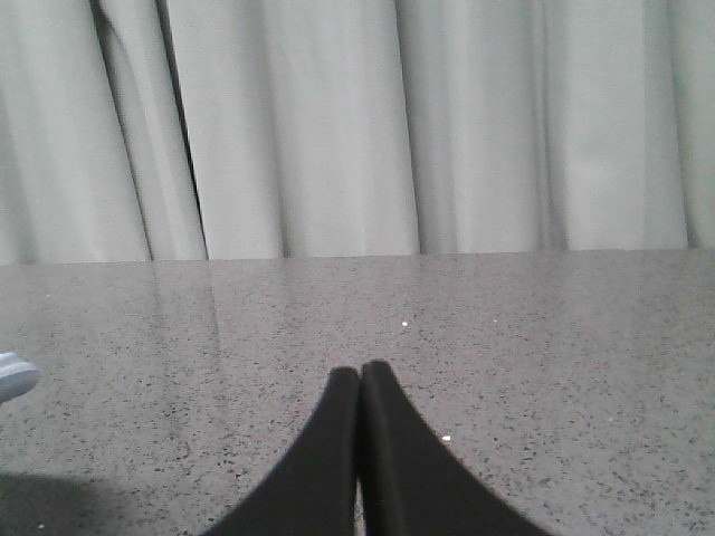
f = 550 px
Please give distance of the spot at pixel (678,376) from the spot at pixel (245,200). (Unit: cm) Around 48.1 cm.
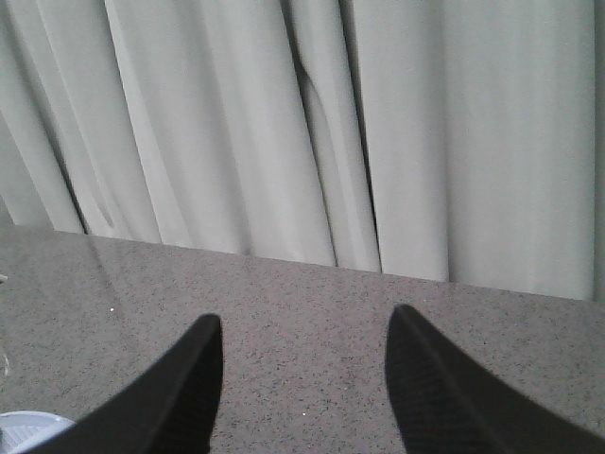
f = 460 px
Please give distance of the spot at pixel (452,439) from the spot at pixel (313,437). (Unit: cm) Around 40.8 cm.
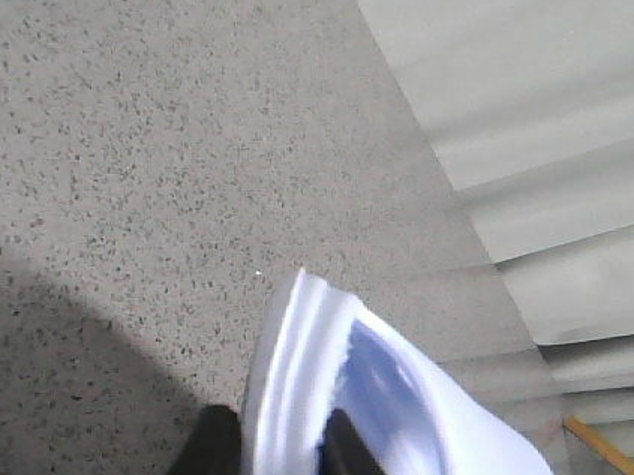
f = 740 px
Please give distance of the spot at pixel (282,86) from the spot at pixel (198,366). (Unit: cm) Around 19.8 cm.
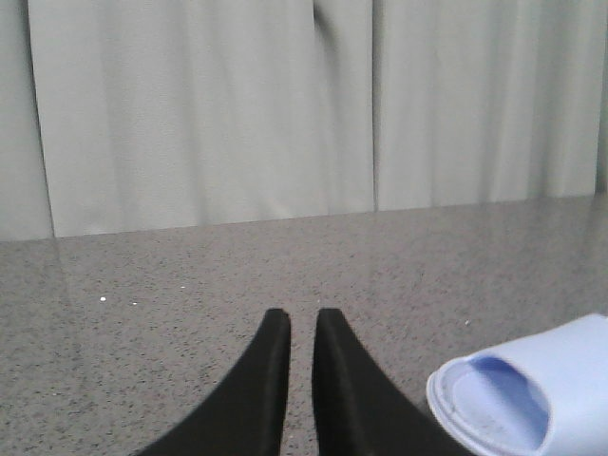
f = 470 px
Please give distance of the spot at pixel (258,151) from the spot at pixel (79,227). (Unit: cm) Around 25.2 cm.
